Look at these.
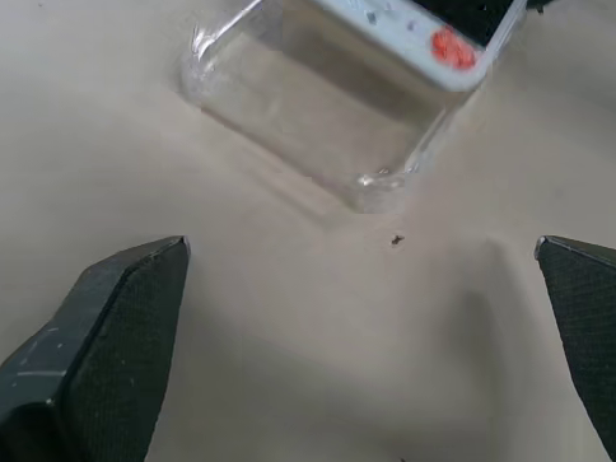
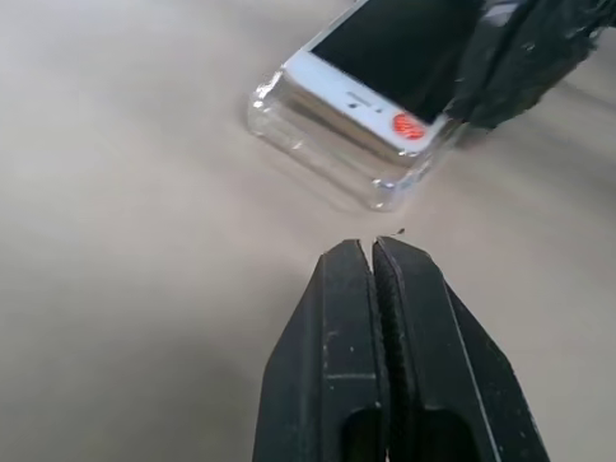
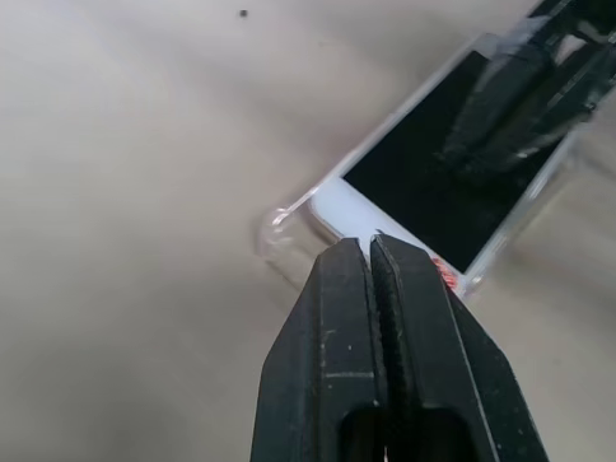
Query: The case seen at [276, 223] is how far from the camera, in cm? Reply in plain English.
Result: Somewhere near 15.2 centimetres.
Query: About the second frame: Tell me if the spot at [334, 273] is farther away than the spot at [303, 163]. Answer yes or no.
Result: no
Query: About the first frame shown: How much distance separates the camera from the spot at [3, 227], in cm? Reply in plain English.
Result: 10.2 centimetres from the camera.
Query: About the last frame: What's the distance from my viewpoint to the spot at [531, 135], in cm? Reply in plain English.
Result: Roughly 14.9 centimetres.
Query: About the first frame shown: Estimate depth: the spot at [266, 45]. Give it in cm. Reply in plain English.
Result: The depth is 12.8 centimetres.
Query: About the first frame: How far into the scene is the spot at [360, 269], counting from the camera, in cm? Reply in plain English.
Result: Somewhere near 10.9 centimetres.
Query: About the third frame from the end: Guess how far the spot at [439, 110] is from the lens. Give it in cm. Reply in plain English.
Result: I'd say 12.4 centimetres.
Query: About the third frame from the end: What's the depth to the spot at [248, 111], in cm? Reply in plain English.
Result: It's about 12.0 centimetres away.
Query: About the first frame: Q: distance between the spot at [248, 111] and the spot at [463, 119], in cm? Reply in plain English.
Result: ~5.3 centimetres
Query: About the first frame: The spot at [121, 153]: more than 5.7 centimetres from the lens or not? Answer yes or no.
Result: yes
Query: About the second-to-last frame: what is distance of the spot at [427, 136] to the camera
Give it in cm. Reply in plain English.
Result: 14.9 centimetres from the camera.
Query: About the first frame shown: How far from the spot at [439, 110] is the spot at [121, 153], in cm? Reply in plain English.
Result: ~7.6 centimetres
